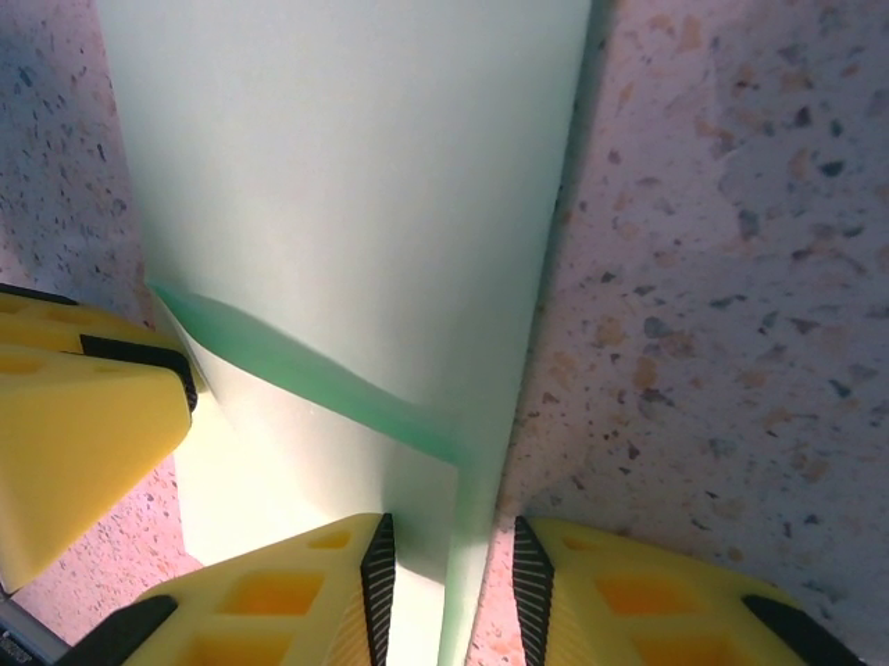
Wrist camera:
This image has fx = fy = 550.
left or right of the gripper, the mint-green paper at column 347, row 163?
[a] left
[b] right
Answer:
[a]
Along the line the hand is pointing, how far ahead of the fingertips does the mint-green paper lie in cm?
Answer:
2.0 cm.
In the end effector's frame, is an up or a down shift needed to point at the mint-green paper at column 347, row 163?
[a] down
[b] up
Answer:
[b]
